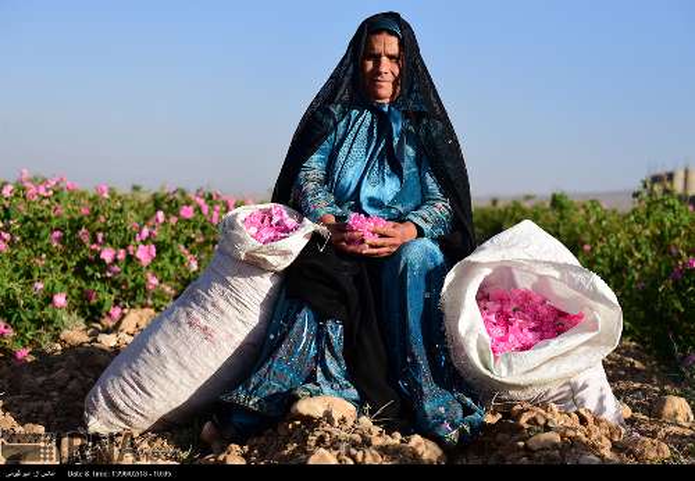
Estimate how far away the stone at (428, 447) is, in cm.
381.6
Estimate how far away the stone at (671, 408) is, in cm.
494.5
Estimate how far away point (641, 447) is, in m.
3.88
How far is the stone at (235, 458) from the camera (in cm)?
380.1
